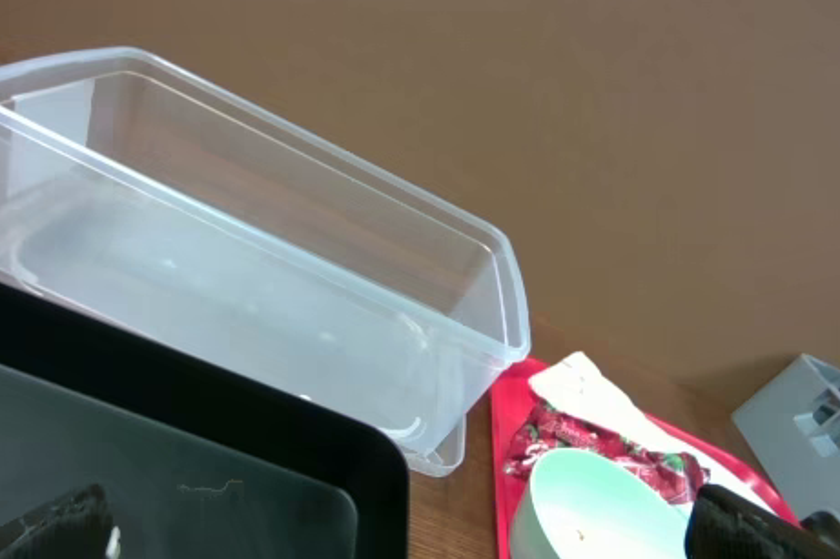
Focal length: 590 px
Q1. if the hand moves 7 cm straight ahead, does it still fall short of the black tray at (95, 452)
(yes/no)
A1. yes

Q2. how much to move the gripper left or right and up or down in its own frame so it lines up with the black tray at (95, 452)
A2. 14.3 cm to the left; 10.9 cm down

